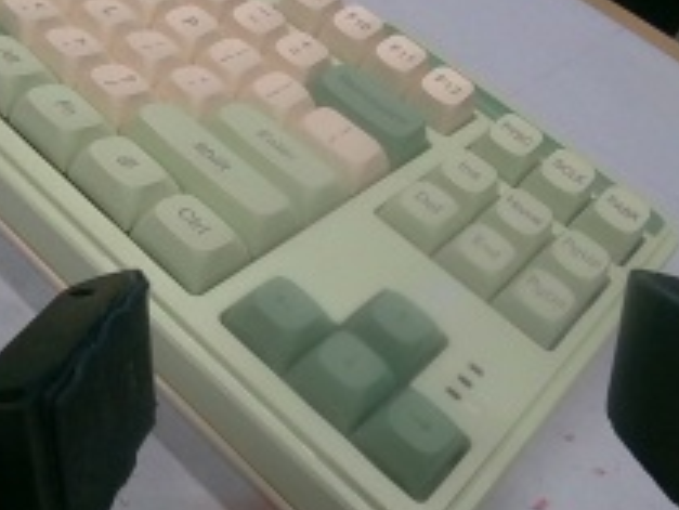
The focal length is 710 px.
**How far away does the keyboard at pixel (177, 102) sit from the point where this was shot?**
19.3 cm.

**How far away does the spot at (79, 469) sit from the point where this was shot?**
7.3 cm.

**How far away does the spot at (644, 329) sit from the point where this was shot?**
9.3 cm.

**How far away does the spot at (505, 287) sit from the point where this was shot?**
18.3 cm.

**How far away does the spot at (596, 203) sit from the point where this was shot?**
20.5 cm.

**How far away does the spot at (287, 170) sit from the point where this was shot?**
18.2 cm.

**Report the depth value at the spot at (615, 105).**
About 34.9 cm.

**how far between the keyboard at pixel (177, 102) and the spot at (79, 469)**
The distance is about 13.7 cm.

